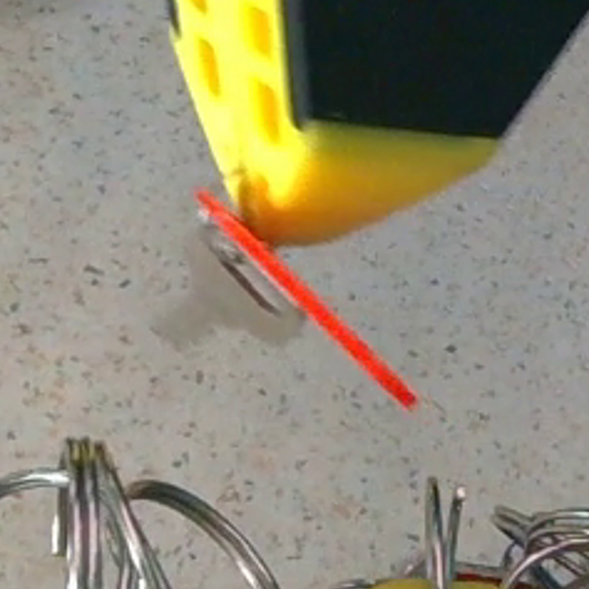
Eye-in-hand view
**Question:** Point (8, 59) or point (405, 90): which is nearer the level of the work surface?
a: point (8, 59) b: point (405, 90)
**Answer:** a: point (8, 59)

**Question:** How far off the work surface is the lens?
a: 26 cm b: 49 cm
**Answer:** a: 26 cm

